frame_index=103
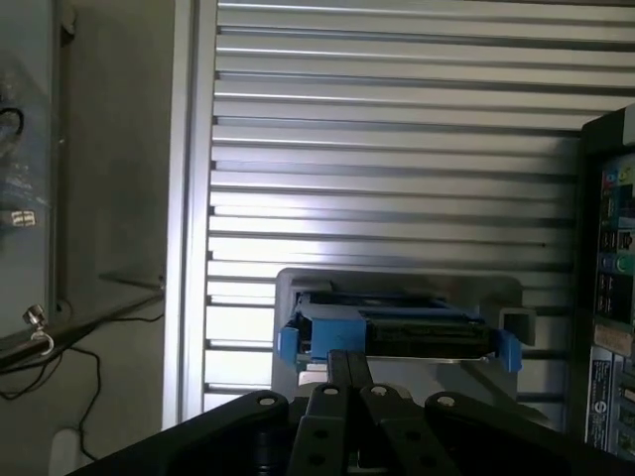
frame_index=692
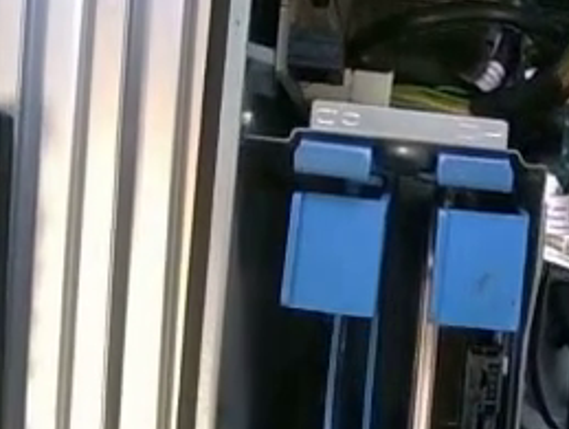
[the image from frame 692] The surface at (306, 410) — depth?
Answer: 24.5cm
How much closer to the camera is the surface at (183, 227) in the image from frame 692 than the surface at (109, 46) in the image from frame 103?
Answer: 81.2cm
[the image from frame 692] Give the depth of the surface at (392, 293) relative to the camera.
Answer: 22.4cm
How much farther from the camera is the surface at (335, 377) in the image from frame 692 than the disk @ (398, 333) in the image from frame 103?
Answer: 2.9cm
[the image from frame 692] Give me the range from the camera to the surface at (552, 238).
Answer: 26.9cm
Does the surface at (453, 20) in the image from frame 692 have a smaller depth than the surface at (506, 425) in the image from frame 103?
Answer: Nope
